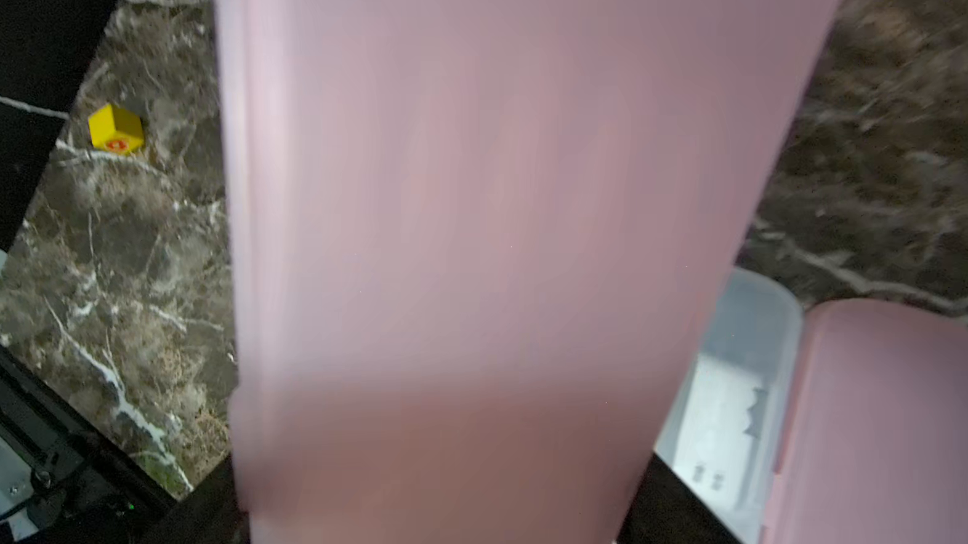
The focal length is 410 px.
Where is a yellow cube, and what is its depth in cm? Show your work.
Location: (117, 133)
Edges: (109, 151), (123, 109)
Apparent size = √((123 - 109)² + (151 - 109)²) = 44 px
True size ≈ 3.9 cm
Depth = focal length · true size / apparent size = 410 · 3.9 / 44 = 36.3 cm
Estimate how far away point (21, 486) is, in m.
0.372
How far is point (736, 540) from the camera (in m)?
0.065
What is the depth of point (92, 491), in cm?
34.3
